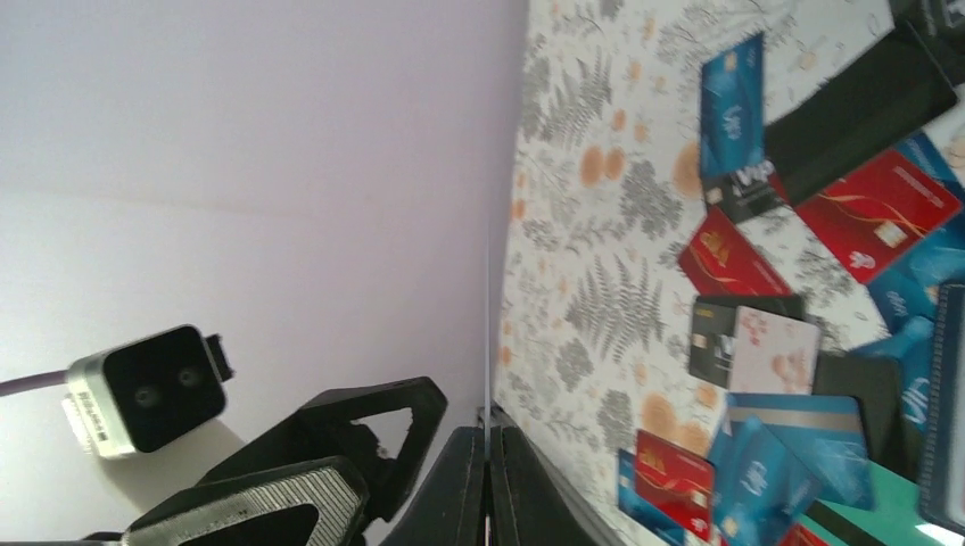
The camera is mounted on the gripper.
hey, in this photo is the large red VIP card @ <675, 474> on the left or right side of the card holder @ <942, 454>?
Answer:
Left.
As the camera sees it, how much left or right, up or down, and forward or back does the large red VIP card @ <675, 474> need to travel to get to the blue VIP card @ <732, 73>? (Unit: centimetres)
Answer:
2.4 centimeters to the right, 28.5 centimeters up, 3.7 centimeters back.
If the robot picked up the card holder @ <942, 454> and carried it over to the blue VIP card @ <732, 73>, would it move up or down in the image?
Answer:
Up.
